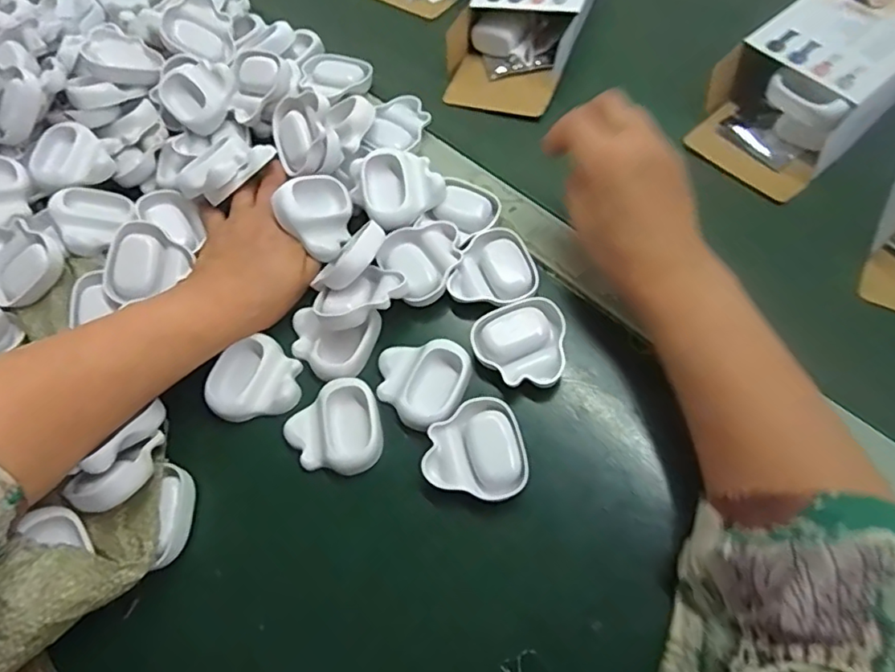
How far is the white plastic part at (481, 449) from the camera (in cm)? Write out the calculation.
Edge pixels: (420, 463), (528, 462)
Actual size ≈ 6.7 cm
Size in the image = √((528 - 420)² + (463 - 462)²) = 108 px
Focal length ≈ 570 px
Distance = focal length · actual size / size in the image = 570 · 6.7 / 108 = 35.4 cm
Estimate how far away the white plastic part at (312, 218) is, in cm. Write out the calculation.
Edge pixels: (322, 174), (322, 262)
Actual size ≈ 6.6 cm
Size in the image = 262 - 174 = 88 px
Distance = focal length · actual size / size in the image = 570 · 6.6 / 88 = 42.8 cm
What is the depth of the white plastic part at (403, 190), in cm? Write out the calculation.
Edge pixels: (360, 190), (446, 190)
Actual size ≈ 6.6 cm
Size in the image = 446 - 360 = 86 px
Distance = focal length · actual size / size in the image = 570 · 6.6 / 86 = 43.7 cm
